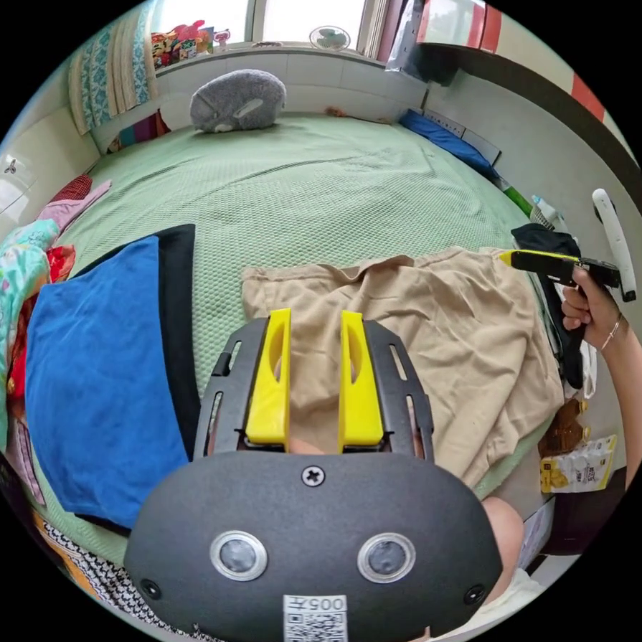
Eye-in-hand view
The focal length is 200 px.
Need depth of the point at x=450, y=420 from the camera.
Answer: It's roughly 7.6 inches from the lens.
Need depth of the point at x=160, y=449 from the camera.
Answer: It's roughly 4.5 inches from the lens.
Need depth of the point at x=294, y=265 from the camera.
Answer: It's roughly 10.0 inches from the lens.
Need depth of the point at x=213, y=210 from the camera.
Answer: It's roughly 11.4 inches from the lens.
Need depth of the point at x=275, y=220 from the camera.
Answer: It's roughly 11.2 inches from the lens.
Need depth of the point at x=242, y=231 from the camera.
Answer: It's roughly 10.6 inches from the lens.
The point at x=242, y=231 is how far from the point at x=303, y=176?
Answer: 8.7 inches
